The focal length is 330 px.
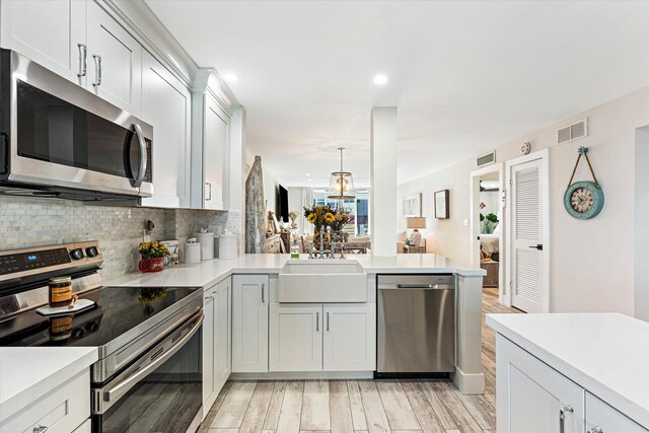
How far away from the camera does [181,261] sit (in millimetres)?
2832

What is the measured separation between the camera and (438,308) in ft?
8.21

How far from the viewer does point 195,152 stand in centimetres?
243

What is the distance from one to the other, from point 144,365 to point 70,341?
28 centimetres

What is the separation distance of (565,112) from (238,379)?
4.04 metres

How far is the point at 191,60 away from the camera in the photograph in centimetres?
228

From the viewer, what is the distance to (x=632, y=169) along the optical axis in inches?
114

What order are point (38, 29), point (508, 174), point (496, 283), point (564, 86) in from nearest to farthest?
point (38, 29) → point (564, 86) → point (508, 174) → point (496, 283)

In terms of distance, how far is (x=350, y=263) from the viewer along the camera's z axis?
281 centimetres

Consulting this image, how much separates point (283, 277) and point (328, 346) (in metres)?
0.63

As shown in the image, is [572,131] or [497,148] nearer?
[572,131]

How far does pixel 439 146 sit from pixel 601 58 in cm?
287

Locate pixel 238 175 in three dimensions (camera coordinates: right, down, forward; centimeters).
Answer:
(-82, -39, 315)

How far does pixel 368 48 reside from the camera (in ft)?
6.92

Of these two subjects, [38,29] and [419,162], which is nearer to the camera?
[38,29]

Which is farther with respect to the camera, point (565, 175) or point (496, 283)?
point (496, 283)

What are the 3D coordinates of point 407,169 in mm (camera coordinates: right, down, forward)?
(1916, -1081, 7637)

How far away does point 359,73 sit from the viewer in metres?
2.48

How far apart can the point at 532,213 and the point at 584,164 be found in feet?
3.26

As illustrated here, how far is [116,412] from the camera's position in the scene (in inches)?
42.4

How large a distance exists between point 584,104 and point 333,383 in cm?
347

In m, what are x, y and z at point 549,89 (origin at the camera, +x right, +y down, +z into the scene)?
(1.90, -1.07, 2.79)

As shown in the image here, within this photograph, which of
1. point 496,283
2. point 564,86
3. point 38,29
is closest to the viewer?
point 38,29
